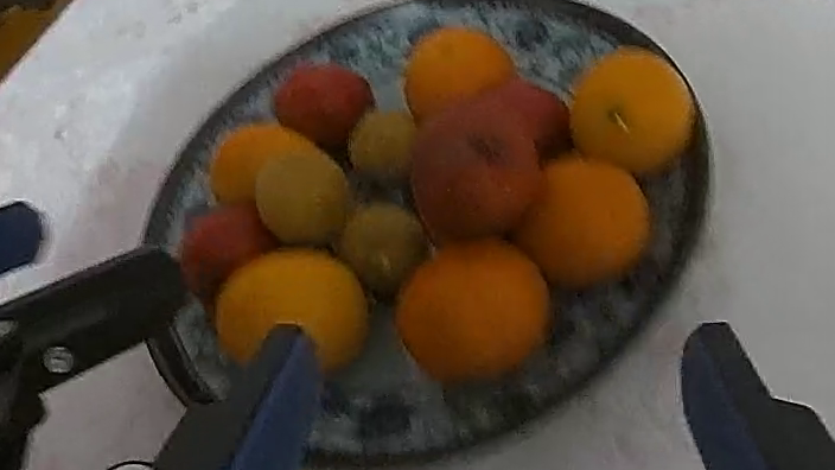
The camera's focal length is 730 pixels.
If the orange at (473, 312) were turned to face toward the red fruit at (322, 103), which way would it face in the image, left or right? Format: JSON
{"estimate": "left"}
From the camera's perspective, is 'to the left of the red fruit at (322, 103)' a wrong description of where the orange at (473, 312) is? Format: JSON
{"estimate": "yes"}
